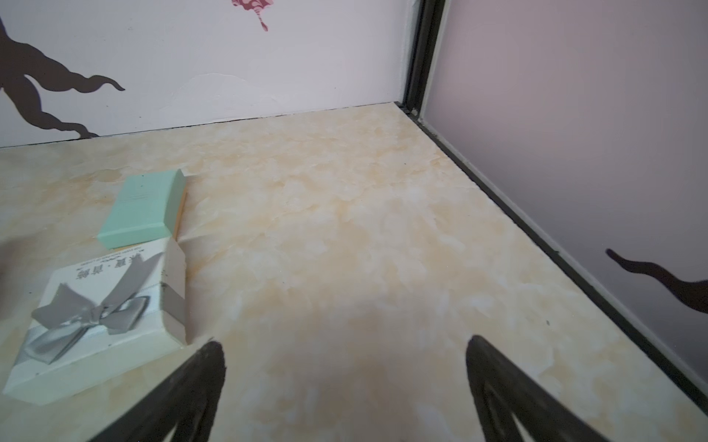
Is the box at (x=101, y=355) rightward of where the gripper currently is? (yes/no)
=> no
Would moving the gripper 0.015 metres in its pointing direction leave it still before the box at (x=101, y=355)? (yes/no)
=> yes
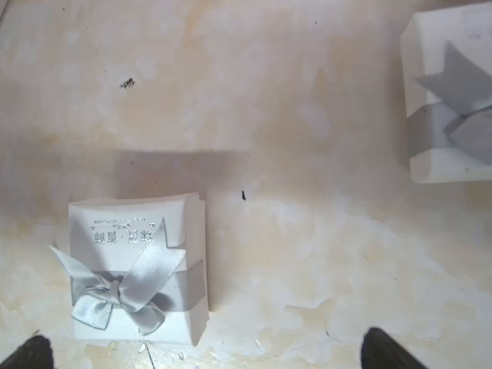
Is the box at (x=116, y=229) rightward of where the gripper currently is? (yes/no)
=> no
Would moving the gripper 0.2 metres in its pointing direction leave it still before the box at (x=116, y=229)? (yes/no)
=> no
